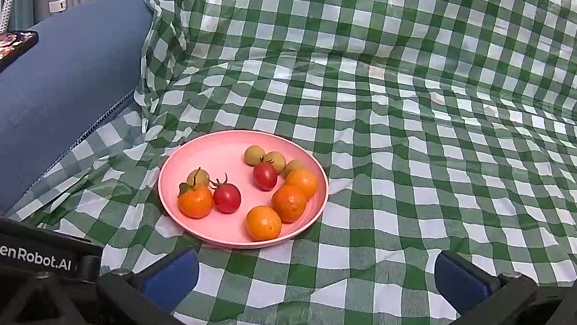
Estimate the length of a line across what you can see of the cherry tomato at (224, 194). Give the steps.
Real size ≈ 3.9 cm
Edges: (215, 181), (235, 210)
Apparent size = √((235 - 215)² + (210 - 181)²) = 35 px
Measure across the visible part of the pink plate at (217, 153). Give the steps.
Real size ≈ 19.8 cm
Edges: (158, 189), (328, 189)
Apparent size = 328 - 158 = 170 px
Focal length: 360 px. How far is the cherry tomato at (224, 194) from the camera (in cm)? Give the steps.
Distance = focal length · real size / apparent size = 360 · 3.9 / 35 = 40.1 cm
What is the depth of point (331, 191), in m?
0.45
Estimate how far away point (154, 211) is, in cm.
36.9
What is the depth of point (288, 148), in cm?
48.4
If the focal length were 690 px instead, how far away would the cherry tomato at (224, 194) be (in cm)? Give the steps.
Distance = focal length · real size / apparent size = 690 · 3.9 / 35 = 76.9 cm
